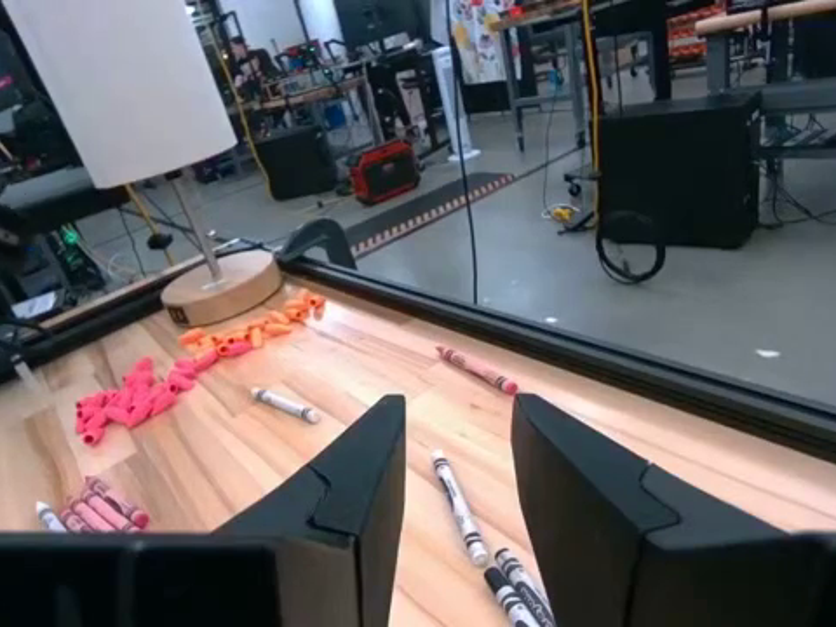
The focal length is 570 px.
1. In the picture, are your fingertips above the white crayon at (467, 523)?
yes
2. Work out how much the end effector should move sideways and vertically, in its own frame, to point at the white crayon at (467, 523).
1.9cm right and 14.4cm down
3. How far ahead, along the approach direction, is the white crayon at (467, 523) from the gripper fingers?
13.8cm
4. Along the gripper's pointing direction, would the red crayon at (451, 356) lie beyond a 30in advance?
no
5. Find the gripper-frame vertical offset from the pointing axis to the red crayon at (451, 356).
12.7cm down
